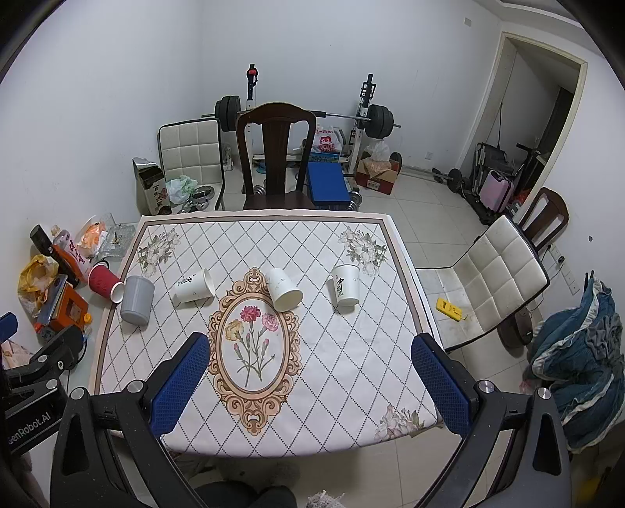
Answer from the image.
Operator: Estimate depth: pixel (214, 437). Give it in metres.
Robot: 0.365 metres
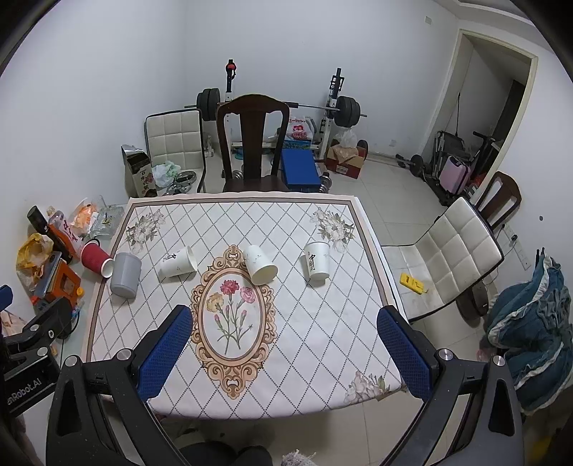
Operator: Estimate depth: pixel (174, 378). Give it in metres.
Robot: 0.387 metres
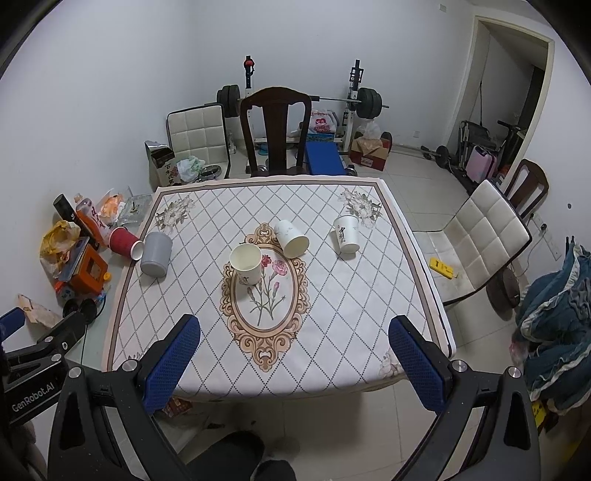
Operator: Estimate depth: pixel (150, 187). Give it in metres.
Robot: 1.108 metres
